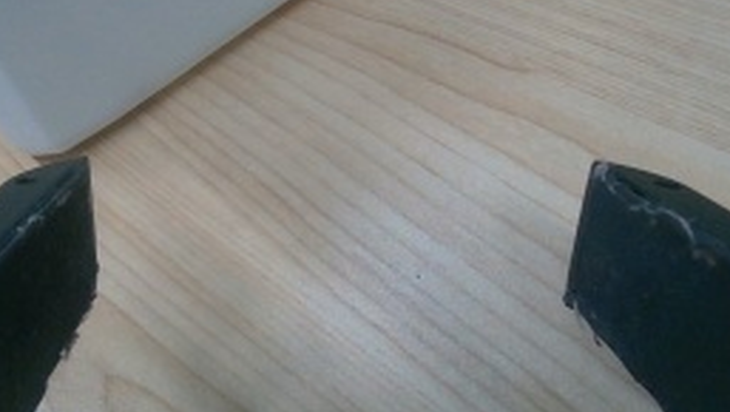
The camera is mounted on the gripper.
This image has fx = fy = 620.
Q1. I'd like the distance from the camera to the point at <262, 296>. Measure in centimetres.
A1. 13.4 centimetres

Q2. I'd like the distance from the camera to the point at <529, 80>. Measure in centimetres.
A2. 16.9 centimetres

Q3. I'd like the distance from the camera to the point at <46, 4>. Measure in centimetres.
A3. 12.6 centimetres

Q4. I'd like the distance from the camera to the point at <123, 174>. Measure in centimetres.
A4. 15.7 centimetres

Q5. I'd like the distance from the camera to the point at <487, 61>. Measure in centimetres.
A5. 17.5 centimetres

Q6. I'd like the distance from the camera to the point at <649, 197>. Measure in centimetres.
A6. 8.6 centimetres

